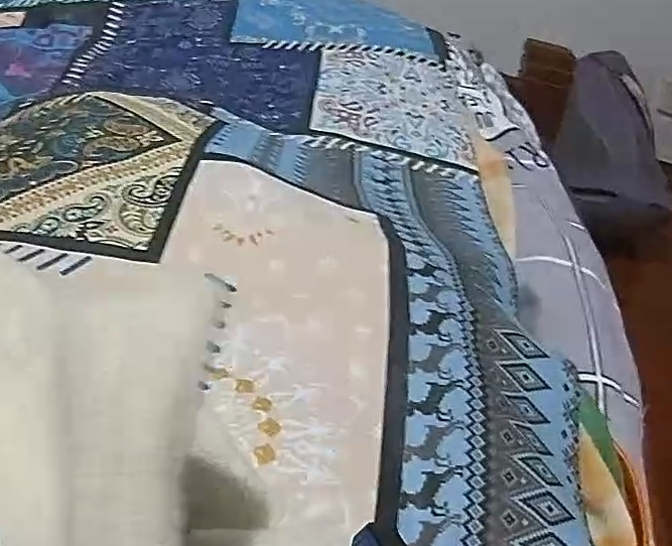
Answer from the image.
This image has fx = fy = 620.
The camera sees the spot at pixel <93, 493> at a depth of 13 centimeters.
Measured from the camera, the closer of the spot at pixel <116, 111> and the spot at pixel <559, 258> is the spot at pixel <116, 111>.
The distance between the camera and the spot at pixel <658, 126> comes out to 145 centimeters.
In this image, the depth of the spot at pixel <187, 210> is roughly 26 centimeters.
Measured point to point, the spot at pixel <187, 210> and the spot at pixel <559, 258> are 24 centimeters apart.
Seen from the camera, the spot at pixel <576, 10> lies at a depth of 128 centimeters.
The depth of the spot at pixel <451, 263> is 27 centimeters.
